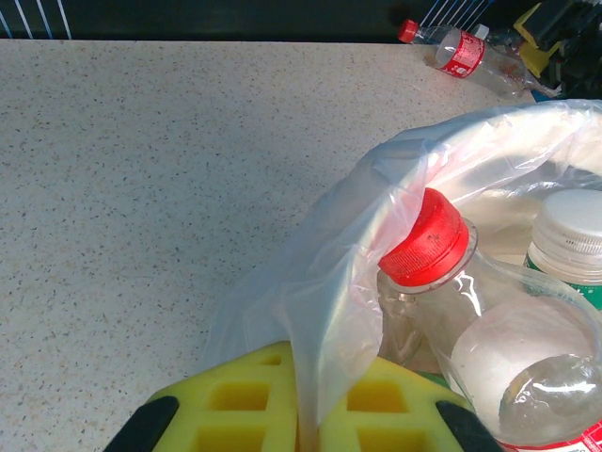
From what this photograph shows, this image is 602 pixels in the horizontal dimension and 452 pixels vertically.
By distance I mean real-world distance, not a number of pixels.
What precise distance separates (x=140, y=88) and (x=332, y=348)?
43.5 cm

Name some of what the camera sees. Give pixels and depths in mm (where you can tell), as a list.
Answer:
- red-capped bottle [428,240]: 103 mm
- clear bag liner [329,282]

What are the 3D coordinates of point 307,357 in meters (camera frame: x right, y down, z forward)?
(0.001, 0.025, 0.069)

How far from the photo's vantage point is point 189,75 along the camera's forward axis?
443mm

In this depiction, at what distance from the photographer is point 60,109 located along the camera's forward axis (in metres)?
0.38

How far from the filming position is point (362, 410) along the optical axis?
0.07 meters

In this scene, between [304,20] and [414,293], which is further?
[304,20]

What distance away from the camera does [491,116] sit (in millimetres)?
112

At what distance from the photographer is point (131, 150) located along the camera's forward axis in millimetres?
386

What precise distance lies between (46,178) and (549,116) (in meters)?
0.40

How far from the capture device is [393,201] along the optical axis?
3.44 inches

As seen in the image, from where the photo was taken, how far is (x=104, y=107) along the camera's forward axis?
1.291 ft

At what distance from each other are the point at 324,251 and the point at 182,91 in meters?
0.41

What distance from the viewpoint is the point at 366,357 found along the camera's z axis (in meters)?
0.07

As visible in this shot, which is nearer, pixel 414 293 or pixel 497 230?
pixel 414 293

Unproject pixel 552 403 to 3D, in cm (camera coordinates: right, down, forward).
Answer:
(7.3, 5.2, 10.5)

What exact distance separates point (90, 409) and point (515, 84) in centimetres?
74.6

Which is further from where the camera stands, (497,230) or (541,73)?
(541,73)
